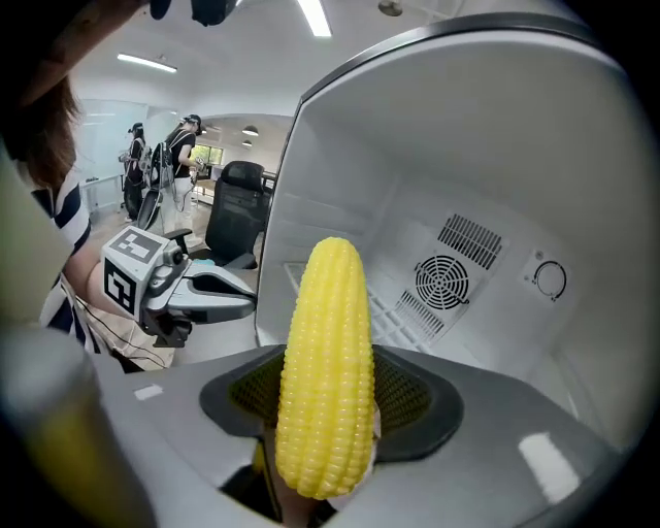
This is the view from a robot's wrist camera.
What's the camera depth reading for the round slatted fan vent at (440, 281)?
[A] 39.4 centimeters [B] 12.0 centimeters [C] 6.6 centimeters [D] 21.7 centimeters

[D] 21.7 centimeters

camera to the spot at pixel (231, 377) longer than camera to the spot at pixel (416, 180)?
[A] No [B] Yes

[A] No

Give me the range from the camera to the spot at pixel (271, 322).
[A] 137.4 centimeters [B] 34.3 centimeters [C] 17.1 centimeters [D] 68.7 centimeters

[B] 34.3 centimeters

